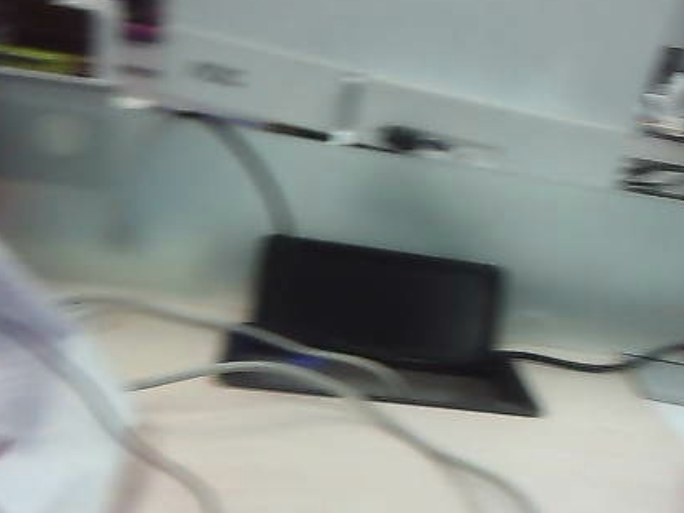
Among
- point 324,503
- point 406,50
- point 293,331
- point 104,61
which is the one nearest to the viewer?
point 324,503

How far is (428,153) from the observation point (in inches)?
32.14

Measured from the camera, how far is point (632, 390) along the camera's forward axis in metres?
0.656

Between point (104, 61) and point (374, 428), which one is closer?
point (374, 428)

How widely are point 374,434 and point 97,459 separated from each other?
0.624 ft

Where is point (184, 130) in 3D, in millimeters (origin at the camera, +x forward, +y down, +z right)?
(648, -105, -131)

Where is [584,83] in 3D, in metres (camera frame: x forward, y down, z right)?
(0.780, -0.185, 0.258)

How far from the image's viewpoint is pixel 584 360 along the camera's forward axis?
27.64 inches

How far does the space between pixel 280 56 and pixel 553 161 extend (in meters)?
0.320

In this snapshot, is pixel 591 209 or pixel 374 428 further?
pixel 591 209

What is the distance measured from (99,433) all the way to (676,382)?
0.514 m

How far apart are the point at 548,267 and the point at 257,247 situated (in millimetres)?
275

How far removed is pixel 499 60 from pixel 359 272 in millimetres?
295

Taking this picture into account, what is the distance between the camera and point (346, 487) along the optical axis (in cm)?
46.0

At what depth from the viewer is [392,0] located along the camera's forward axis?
0.791m

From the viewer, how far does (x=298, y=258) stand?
65.9 centimetres

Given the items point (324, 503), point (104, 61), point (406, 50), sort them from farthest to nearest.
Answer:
point (104, 61) > point (406, 50) > point (324, 503)

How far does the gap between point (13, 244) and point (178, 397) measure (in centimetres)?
24.0

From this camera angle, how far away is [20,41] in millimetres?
823

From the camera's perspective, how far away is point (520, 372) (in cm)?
65.8

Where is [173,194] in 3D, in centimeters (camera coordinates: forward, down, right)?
(66.6, -5.3, -14.5)

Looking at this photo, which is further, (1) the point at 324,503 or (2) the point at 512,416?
(2) the point at 512,416

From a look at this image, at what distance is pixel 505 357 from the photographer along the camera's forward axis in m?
0.683
